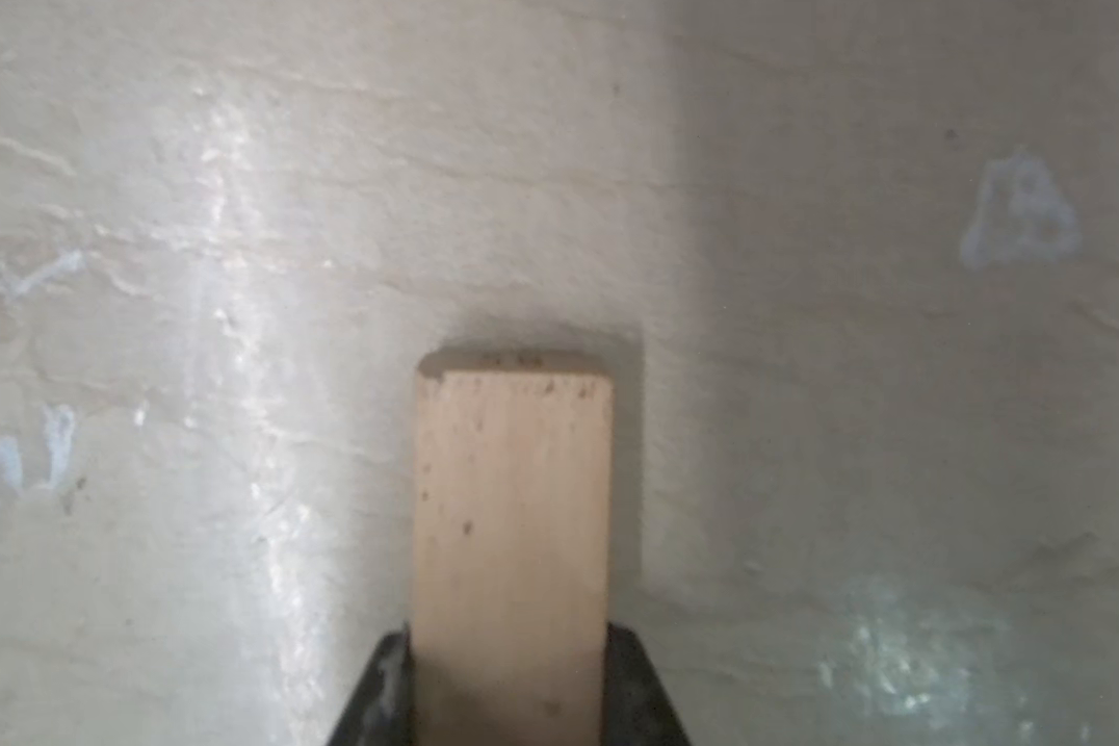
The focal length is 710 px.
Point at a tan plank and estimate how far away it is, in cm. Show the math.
Position in the image: (513, 434)
Endpoints: (410, 634), (604, 640)
Span in the image = √((604 − 410)² + (640 − 634)²) = 194 px
Actual span ≈ 2.3 cm
Depth = focal length × actual span ÷ span in the image = 710 × 2.3 ÷ 194 = 8.4 cm
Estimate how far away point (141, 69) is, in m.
0.10
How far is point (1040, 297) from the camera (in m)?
0.10
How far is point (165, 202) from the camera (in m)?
0.10
